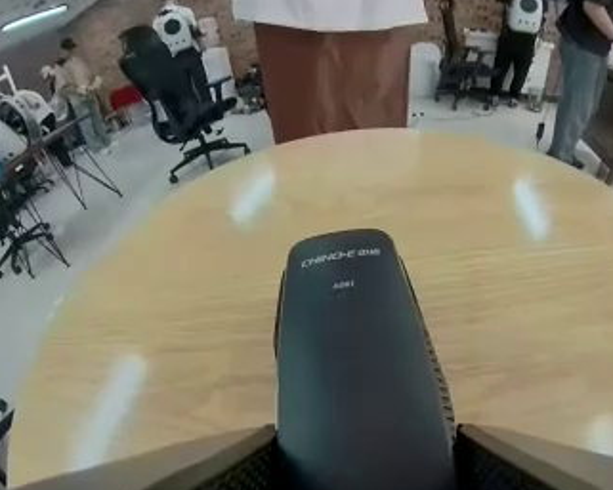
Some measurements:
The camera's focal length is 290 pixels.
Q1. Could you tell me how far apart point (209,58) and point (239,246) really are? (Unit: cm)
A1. approx. 425.2 cm

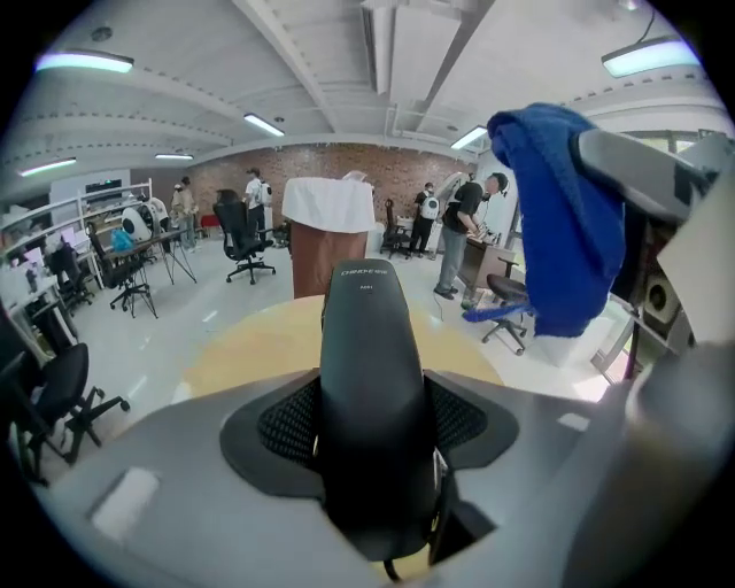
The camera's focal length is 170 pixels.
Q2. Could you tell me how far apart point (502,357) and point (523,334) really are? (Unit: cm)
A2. approx. 52.0 cm

